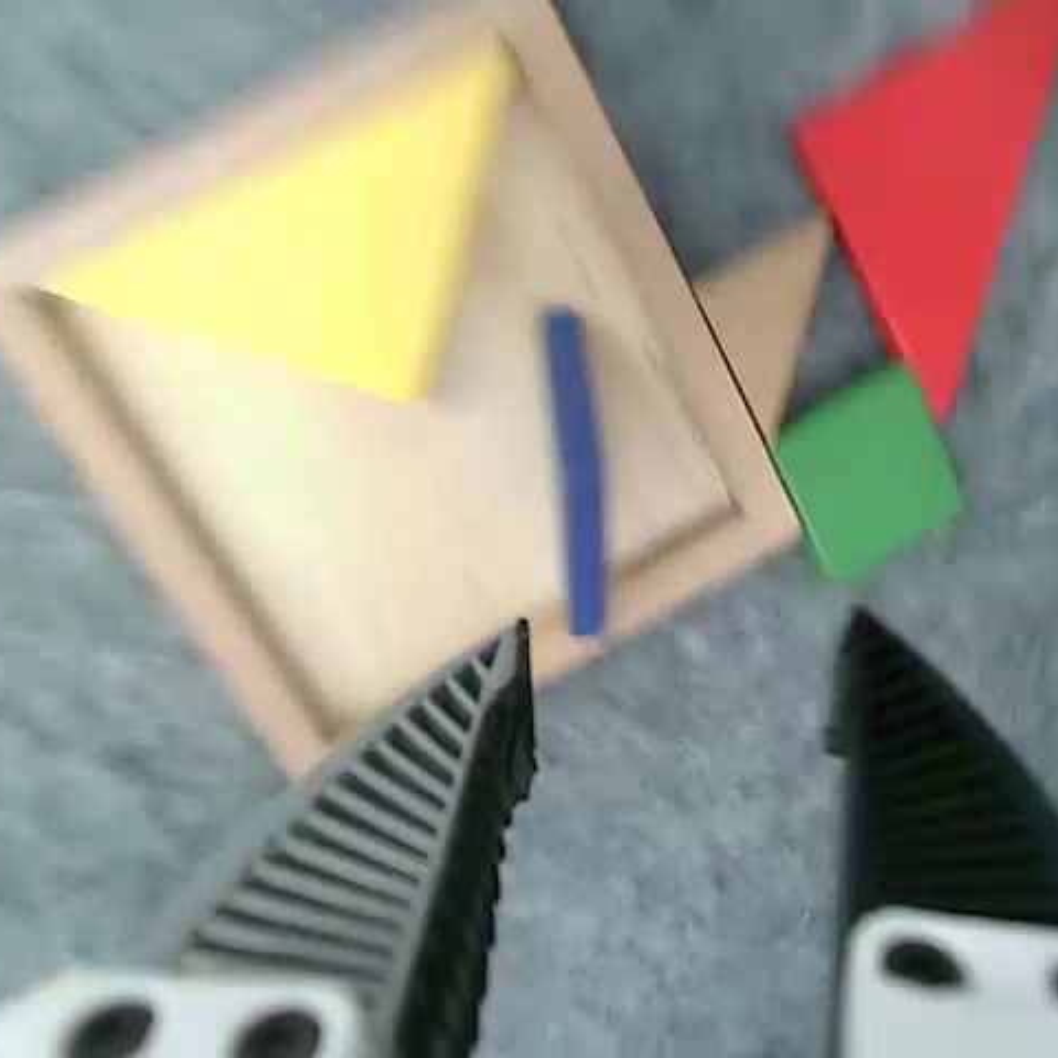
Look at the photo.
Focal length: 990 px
> Is the green square small enough across to fit a 6 cm opening?
Yes.
> between the green square and the yellow triangle which is further from camera
The green square.
> Find the distance between the tray and the camera. Measure in centimeters.
Approximately 20.8 cm.
